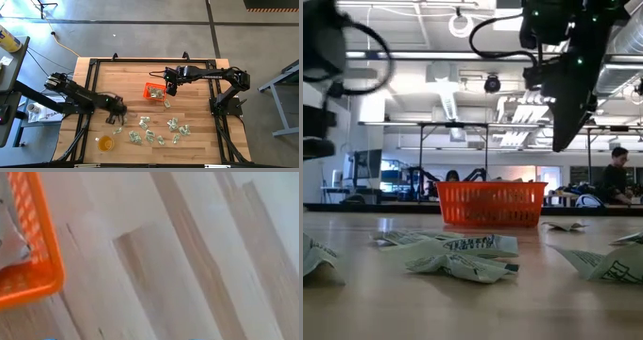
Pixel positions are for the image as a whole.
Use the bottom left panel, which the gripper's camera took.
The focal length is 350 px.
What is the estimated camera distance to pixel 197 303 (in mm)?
245

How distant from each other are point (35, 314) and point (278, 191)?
0.193 m

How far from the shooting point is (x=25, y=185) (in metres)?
0.168

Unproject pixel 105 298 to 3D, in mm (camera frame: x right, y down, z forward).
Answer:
(-29, 28, 223)

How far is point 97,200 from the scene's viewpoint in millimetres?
226

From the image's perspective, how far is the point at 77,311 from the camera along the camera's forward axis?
0.215 metres

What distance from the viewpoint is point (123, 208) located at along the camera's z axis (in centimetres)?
23.2

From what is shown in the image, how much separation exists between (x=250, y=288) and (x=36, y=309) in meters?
0.151

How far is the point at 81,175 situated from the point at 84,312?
88 mm

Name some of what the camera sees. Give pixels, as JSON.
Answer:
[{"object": "orange bin", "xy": [3, 288]}]

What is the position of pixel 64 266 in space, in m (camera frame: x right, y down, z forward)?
(-0.054, 0.007, 0.215)

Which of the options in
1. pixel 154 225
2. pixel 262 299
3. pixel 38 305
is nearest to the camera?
pixel 38 305

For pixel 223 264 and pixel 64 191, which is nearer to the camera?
pixel 64 191

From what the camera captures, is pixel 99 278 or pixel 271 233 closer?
pixel 99 278

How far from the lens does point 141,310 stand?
23.1 cm

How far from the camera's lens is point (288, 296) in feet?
0.889

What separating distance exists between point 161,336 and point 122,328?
0.028 meters

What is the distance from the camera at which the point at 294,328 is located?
271mm
